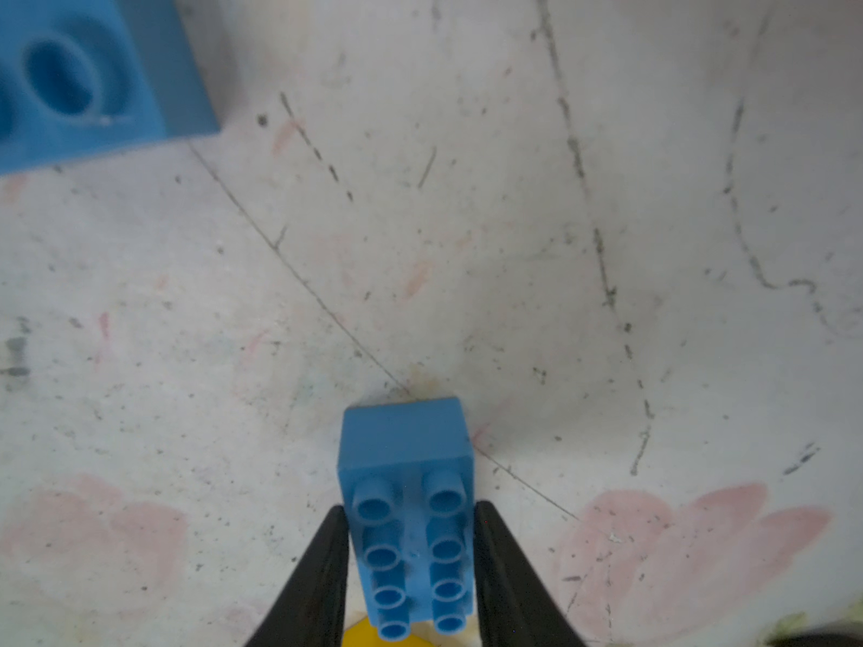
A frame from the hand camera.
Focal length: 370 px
1. In gripper coordinates, how is the long light blue brick near [404, 440] offset from the fingertips?
0.1 cm left, then 2.4 cm up, then 0.4 cm forward
